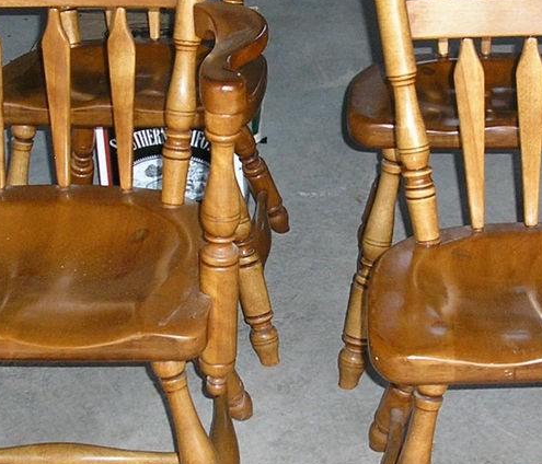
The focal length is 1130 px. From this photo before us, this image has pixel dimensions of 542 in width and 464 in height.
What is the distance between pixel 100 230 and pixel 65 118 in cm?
20

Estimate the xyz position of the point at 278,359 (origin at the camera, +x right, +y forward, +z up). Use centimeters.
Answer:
(1, 196, -22)

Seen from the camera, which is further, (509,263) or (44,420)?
(44,420)

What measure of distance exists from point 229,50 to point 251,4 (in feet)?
7.51

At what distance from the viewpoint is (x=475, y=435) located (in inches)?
70.2

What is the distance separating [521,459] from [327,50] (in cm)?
168

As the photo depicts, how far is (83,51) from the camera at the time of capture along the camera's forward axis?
1.92 meters

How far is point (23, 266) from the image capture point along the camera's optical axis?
1.38m

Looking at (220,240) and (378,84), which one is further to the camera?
(378,84)

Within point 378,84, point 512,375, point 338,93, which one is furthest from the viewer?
point 338,93

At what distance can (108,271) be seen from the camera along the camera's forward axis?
1369 mm

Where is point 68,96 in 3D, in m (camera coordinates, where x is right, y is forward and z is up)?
(-0.28, 1.57, 0.19)

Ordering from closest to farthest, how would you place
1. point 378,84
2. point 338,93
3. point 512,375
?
point 512,375 < point 378,84 < point 338,93

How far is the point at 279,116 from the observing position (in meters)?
2.80

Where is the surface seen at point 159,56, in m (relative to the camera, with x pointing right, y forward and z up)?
(-0.19, 1.90, 0.30)

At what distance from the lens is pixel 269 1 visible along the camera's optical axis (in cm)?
352

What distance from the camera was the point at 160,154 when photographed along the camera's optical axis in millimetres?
2185

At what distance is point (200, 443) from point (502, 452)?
58 centimetres

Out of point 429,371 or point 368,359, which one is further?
point 368,359

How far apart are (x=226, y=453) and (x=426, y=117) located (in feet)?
1.84

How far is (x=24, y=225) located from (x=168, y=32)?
938 mm

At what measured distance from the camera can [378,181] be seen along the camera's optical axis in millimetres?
1764

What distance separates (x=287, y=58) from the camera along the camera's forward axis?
3125 millimetres
